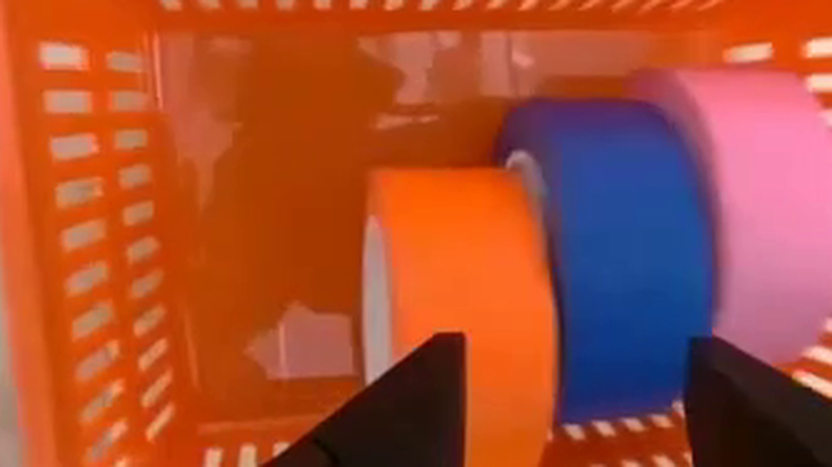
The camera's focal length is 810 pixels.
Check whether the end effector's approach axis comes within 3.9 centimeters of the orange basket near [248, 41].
no
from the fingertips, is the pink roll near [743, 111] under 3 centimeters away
no
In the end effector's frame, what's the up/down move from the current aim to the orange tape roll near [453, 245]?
up: 1.0 centimeters
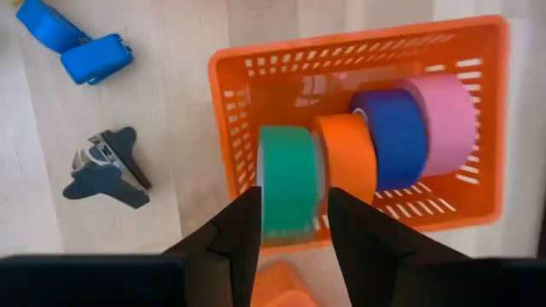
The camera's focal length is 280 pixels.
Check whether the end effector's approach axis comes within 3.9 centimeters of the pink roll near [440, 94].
no
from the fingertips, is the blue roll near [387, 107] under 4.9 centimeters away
no
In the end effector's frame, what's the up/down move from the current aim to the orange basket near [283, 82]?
up: 3.4 centimeters
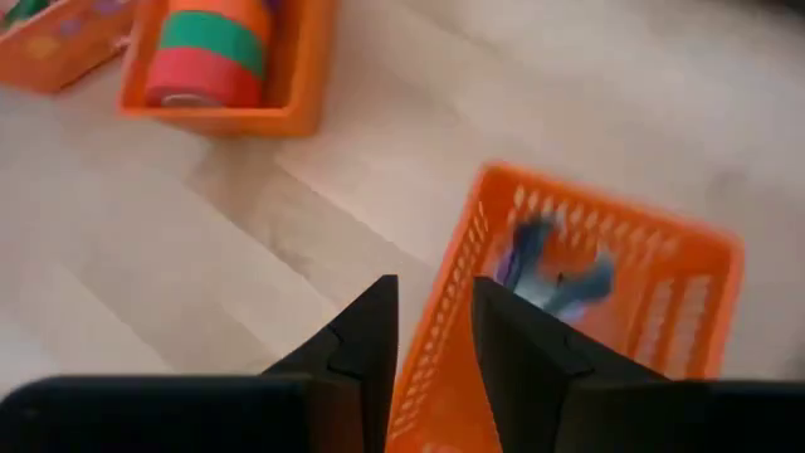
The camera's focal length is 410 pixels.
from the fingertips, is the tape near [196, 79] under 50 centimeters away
yes
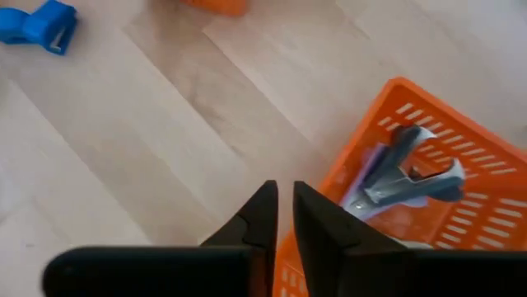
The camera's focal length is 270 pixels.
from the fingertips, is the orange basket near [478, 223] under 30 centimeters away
yes
